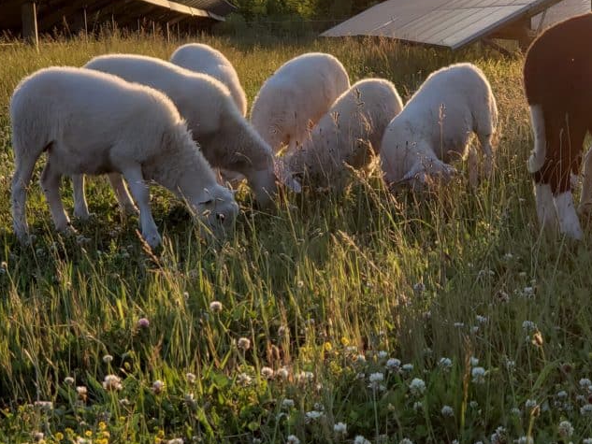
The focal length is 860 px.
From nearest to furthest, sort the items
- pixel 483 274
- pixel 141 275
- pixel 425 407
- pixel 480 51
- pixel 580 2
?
pixel 425 407
pixel 483 274
pixel 141 275
pixel 480 51
pixel 580 2

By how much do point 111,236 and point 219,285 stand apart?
6.85 feet

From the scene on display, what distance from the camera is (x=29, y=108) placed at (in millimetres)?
5833

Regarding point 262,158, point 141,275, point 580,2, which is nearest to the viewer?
point 141,275

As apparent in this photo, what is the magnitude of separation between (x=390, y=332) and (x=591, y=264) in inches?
51.1

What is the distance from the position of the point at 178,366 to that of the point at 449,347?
103cm

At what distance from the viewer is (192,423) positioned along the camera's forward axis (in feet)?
9.32

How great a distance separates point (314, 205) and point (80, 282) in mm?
2770

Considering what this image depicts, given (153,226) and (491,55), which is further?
(491,55)

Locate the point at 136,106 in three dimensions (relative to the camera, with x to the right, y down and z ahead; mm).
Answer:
(-1081, -788, 5854)

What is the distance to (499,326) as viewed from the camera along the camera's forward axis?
3426 millimetres

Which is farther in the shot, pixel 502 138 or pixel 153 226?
pixel 502 138

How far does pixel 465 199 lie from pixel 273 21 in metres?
35.0

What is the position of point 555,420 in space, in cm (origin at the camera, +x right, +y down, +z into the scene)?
(85, 65, 278)

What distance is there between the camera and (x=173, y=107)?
6.11m

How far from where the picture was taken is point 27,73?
1184cm

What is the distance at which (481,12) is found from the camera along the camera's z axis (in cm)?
1357

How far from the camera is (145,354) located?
3485 millimetres

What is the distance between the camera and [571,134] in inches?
194

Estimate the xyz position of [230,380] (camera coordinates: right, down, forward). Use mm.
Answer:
(-233, 568, 3119)

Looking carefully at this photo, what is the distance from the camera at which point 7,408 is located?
10.6ft

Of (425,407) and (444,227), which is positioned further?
(444,227)

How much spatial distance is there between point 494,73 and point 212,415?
9.87 m
